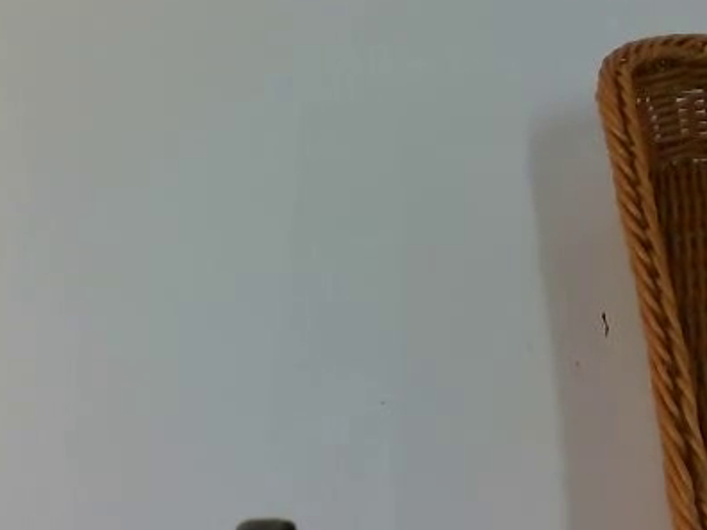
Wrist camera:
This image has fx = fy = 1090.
Operator: Please tell me whether the surface at x=477, y=238 or the surface at x=566, y=29 is farther from the camera.
Robot: The surface at x=566, y=29.
Operator: Please tell me whether the surface at x=663, y=0 or the surface at x=552, y=488 is farther from the camera.
Robot: The surface at x=663, y=0.
Operator: Estimate depth: the surface at x=350, y=361.
Robot: 48.5 cm.
